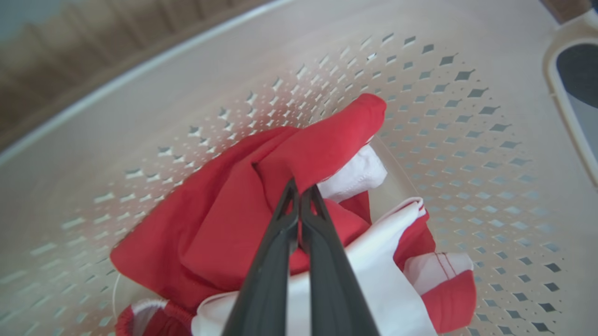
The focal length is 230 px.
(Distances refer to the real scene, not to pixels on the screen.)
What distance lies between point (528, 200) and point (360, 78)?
0.448 ft

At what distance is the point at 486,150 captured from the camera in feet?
0.487

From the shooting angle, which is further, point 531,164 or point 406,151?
point 406,151

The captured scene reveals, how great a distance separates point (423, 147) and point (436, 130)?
1.9 cm

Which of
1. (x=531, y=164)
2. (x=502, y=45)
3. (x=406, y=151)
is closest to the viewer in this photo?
(x=502, y=45)

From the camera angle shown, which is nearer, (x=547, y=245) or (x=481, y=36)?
(x=481, y=36)

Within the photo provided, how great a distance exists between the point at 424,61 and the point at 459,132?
2.21 inches

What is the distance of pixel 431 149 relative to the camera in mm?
176

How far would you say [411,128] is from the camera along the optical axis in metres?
0.176

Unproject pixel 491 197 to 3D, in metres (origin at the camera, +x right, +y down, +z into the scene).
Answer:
(0.139, 0.014, 0.159)

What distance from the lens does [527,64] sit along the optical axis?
10.8 cm

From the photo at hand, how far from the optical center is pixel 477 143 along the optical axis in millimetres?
150

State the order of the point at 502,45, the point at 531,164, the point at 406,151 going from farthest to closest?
the point at 406,151
the point at 531,164
the point at 502,45

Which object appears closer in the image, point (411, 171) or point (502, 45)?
point (502, 45)

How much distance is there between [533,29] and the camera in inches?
3.85

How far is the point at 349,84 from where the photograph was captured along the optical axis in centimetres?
15.9

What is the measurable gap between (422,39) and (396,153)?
9.8cm

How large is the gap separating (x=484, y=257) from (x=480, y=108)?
11.2 cm

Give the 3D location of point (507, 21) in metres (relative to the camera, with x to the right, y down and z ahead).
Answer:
(0.099, -0.075, 0.101)

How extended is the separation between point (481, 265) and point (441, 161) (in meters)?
0.084

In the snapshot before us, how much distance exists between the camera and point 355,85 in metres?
0.163

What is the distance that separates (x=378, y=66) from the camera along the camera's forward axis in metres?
0.146

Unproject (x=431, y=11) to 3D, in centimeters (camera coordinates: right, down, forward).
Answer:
(6.5, -8.2, 10.7)
